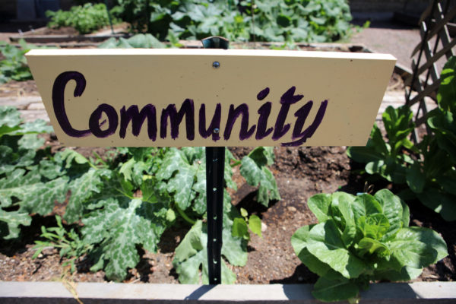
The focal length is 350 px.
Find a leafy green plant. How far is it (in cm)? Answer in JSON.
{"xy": [362, 244], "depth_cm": 61.2}
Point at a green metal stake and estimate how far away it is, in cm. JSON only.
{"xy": [215, 188], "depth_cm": 58.1}
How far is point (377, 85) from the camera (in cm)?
48.0
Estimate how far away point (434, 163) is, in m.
0.88
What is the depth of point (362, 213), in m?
0.64
